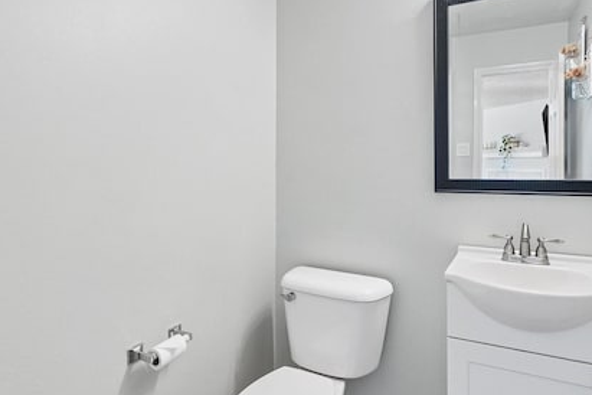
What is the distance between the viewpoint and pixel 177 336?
4.61 feet

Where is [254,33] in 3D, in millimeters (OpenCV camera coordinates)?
(-182, -751, 1742)

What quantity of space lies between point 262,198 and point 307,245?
1.03 ft

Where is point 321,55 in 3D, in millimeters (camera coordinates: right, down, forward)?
(129, -672, 1768)

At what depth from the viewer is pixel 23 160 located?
104 centimetres

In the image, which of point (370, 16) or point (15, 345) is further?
point (370, 16)

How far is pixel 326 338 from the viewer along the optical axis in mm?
1637

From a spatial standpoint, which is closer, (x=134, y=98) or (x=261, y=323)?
(x=134, y=98)

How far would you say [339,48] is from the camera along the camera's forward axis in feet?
5.64

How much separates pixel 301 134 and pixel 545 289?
1.19 m

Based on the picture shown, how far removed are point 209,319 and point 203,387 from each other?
25 centimetres

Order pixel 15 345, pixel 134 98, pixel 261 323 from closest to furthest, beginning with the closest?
pixel 15 345 < pixel 134 98 < pixel 261 323

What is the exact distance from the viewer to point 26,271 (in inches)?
42.3

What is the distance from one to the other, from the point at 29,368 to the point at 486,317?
1278 millimetres

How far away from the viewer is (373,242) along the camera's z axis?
1.72m

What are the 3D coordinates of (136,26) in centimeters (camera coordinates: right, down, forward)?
(-50, -55, 126)

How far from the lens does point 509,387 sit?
3.98 feet

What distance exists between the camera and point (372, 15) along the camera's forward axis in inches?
63.6

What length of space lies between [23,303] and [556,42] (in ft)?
6.01

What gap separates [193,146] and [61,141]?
46cm

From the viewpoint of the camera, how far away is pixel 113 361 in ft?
4.24

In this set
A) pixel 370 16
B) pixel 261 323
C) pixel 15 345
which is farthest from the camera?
pixel 261 323

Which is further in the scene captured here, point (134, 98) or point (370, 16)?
point (370, 16)
